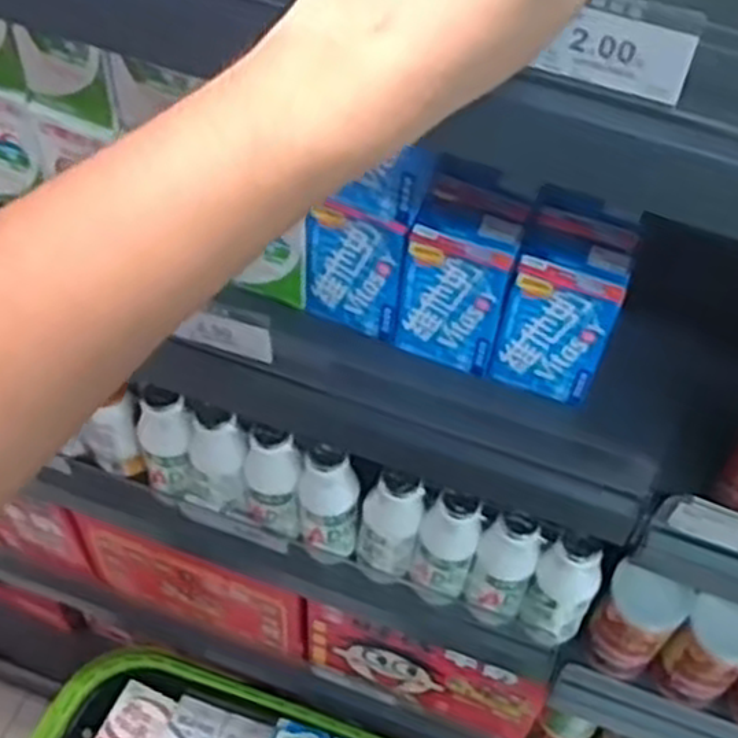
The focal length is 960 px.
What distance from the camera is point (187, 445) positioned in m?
0.80

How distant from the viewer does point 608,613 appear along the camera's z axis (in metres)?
0.79

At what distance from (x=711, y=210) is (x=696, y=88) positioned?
8.0cm

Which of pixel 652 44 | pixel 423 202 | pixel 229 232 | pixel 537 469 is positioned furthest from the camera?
pixel 537 469

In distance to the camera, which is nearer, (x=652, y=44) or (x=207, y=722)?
(x=652, y=44)

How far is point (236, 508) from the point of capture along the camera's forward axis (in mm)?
838

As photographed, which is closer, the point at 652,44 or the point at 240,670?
the point at 652,44

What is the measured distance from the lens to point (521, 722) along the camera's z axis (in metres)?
1.00

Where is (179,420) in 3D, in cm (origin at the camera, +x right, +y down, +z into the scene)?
(-15.4, 4.2, 78.6)

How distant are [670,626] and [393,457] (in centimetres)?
26.5

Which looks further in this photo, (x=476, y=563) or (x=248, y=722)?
(x=248, y=722)

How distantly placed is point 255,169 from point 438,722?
911mm

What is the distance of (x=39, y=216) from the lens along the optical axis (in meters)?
0.30

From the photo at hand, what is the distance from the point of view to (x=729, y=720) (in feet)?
2.74

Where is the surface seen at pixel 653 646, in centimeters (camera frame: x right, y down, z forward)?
(23.9, 23.3, 79.5)

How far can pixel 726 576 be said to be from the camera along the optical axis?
2.390ft

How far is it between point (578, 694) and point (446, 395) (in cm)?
43.2

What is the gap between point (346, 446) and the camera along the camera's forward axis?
75.2 centimetres

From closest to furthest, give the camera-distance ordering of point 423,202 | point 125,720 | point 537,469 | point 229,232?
point 229,232, point 423,202, point 537,469, point 125,720

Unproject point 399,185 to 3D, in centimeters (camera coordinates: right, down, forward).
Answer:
(1.8, -10.5, 55.5)

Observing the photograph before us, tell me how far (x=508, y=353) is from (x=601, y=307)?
0.245 feet

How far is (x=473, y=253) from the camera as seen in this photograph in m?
0.57

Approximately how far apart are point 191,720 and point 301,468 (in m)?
0.55
